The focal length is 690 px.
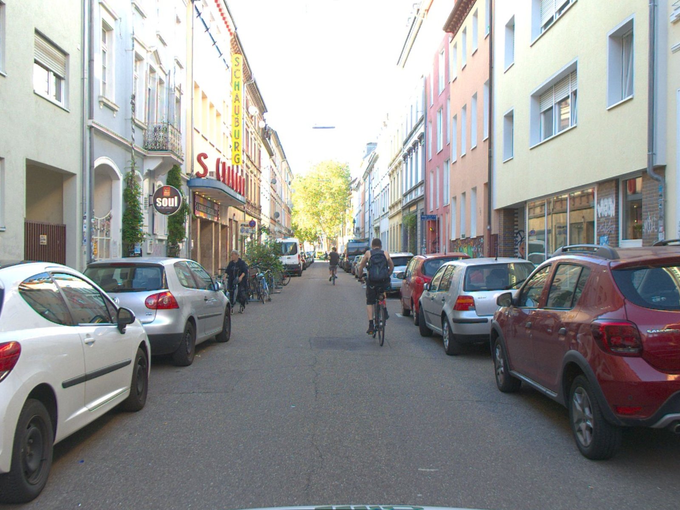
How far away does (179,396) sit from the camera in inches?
296

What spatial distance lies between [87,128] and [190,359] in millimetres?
9656

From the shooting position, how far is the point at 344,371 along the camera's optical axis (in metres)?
9.05

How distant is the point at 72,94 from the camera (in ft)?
53.0

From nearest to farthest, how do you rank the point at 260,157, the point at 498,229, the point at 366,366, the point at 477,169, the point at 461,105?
the point at 366,366, the point at 498,229, the point at 477,169, the point at 461,105, the point at 260,157

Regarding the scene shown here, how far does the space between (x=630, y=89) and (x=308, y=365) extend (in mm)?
8812

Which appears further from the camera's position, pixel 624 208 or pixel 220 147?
pixel 220 147

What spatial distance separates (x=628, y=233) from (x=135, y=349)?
35.6ft

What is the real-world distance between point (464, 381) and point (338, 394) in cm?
181

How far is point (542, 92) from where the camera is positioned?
1867 cm

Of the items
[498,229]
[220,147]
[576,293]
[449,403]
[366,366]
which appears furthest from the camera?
[220,147]

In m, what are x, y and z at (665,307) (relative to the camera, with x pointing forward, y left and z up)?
(5.02, -2.37, -0.37)

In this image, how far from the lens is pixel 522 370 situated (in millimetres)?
7412

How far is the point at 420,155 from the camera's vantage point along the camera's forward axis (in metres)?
42.0

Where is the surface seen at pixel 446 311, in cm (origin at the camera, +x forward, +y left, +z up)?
(1081, -167, -84)

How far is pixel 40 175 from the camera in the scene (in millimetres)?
16802

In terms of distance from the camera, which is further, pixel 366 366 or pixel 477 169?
pixel 477 169

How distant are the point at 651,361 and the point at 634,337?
261mm

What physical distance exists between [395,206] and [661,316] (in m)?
52.3

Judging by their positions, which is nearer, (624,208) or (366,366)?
(366,366)

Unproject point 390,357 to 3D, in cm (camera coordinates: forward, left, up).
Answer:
(1044, -77, -148)

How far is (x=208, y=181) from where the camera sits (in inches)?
1186

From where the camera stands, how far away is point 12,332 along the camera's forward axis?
165 inches
